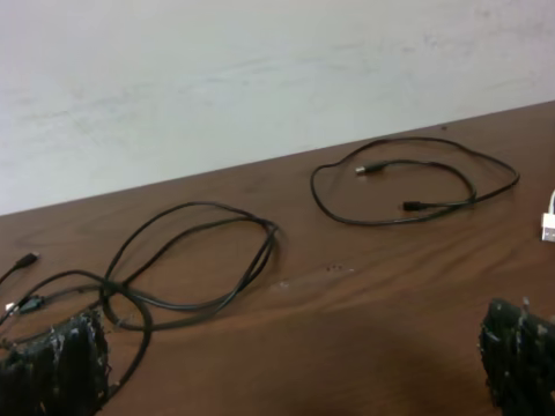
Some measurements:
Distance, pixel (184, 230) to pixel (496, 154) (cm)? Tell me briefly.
~43.3 cm

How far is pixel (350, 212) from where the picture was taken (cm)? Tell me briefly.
Looks like 44.6 cm.

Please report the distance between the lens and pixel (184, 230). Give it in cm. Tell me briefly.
The depth is 47.6 cm.

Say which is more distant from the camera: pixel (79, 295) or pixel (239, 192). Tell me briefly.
It would be pixel (239, 192).

